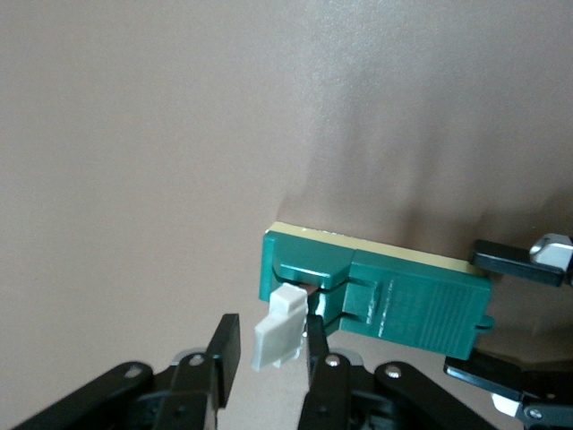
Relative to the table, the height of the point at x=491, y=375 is 0.019 meters.
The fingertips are 0.062 meters off the table.
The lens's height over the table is 0.191 meters.
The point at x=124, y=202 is 0.000 meters above the table.
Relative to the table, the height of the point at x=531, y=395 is 0.024 meters.
